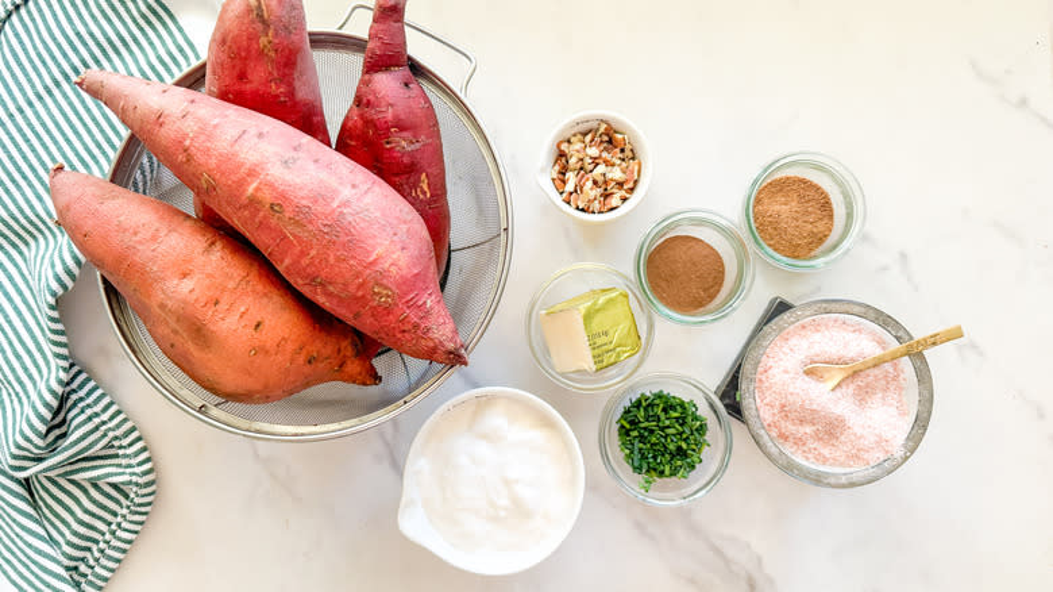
Please estimate how far the white ceramic bowl near [489, 557] lies from the metal bowl of pink salt near [841, 412]. Write numbers in words.

Twenty centimetres.

Give me the depth of the metal bowl of pink salt near [841, 412]. Write numbers in words.

Forty-six centimetres.

depth of the white ceramic bowl near [489, 557]
Write numbers in words.

Forty-eight centimetres.

